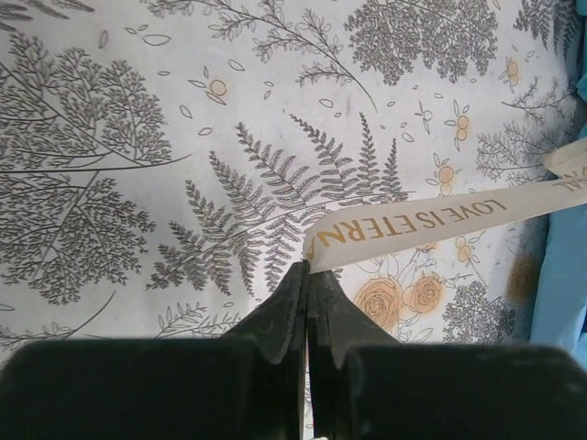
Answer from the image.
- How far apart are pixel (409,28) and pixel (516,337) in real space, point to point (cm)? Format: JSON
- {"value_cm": 25.8}
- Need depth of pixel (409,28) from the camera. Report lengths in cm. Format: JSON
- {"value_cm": 22.8}
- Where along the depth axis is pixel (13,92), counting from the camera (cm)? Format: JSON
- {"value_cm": 15.8}
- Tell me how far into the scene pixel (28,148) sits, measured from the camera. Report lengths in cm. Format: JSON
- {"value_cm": 16.3}
